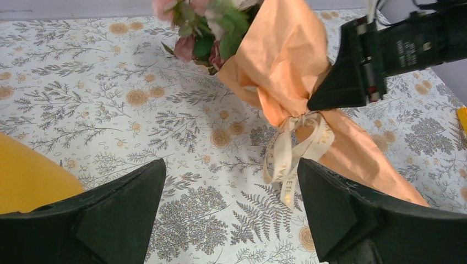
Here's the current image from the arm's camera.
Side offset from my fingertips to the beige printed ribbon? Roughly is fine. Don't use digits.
Seven centimetres right
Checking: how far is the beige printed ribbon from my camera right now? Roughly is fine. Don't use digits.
Thirty-two centimetres
